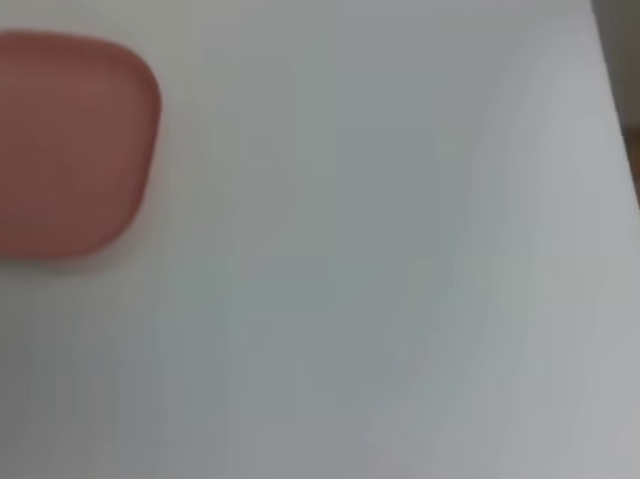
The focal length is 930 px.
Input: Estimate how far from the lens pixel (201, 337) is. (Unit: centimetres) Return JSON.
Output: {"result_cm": 52.5}
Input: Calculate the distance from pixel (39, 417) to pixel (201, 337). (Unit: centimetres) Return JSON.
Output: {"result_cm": 9.6}
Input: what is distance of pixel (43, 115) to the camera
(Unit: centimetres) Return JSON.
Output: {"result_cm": 56.4}
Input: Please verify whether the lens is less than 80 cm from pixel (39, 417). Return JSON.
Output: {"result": true}
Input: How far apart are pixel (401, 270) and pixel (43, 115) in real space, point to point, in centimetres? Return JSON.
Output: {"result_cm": 23.3}
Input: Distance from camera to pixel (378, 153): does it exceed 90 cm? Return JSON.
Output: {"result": false}
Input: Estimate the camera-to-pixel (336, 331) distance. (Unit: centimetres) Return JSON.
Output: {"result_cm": 52.5}
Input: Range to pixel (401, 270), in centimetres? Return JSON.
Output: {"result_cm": 53.5}
